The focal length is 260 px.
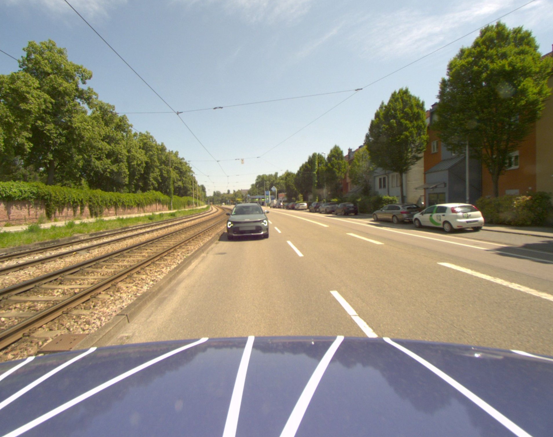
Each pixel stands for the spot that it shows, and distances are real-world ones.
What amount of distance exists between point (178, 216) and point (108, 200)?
303 inches

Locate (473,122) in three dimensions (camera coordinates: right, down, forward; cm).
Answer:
(1168, -583, 1680)

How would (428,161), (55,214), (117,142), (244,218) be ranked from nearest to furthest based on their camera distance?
(244,218), (55,214), (428,161), (117,142)

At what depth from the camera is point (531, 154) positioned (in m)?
18.9

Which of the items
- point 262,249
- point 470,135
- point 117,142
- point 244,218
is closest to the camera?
point 262,249

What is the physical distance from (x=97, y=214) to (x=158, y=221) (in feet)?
29.2

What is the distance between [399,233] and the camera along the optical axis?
14.9 meters

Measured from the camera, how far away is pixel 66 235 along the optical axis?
11265mm

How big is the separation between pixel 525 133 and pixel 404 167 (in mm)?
10843

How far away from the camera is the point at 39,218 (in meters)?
17.5

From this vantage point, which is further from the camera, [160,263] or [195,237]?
[195,237]

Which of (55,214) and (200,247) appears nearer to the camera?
(200,247)

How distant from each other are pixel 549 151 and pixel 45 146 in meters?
39.3

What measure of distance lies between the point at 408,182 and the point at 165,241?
28.4 m

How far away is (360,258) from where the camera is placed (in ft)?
25.9

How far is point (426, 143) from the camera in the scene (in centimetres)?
2949

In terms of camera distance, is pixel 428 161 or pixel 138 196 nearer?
pixel 428 161

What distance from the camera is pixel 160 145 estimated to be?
47907 mm

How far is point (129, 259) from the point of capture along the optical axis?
8006 millimetres

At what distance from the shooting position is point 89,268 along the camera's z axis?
650cm

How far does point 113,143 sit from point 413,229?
36027 mm

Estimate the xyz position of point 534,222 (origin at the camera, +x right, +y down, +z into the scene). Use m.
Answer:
(13.37, 0.17, 15.28)

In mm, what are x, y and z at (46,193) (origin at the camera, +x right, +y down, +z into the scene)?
(-17058, -1804, 17801)
